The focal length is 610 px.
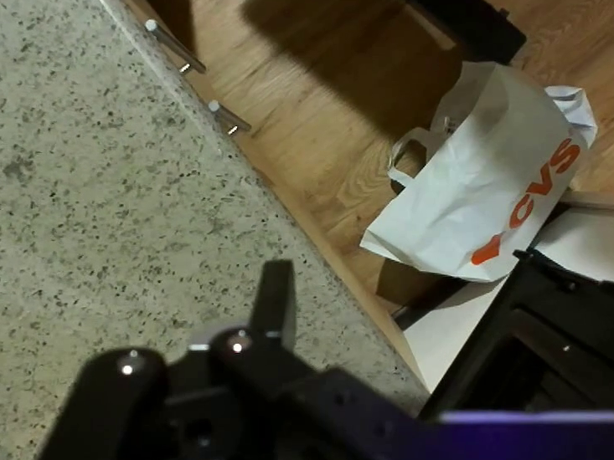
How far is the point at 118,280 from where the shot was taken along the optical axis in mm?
402

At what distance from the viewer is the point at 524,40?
1.12 m

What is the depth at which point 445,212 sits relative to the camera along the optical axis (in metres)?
0.93

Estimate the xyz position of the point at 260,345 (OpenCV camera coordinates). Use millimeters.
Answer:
(-9, 22, 115)

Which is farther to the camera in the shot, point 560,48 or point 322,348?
point 560,48

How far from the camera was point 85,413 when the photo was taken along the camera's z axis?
9.7 cm

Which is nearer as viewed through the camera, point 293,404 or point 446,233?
point 293,404

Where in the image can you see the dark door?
(563, 324)

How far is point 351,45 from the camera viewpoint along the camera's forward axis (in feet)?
3.88

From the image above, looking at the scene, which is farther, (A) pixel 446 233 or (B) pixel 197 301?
(A) pixel 446 233

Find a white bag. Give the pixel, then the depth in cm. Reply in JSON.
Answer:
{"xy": [487, 175], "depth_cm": 91.3}

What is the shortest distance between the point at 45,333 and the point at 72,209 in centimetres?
8.2

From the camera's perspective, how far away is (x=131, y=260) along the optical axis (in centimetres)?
40.1

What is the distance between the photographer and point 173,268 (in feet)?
1.31

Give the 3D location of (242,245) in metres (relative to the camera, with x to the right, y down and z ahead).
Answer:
(-0.041, 0.010, 0.398)

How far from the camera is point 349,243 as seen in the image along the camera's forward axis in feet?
3.97

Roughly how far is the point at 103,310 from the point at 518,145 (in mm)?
696

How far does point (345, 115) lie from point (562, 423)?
1127mm

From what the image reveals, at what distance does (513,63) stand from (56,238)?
98.8 centimetres
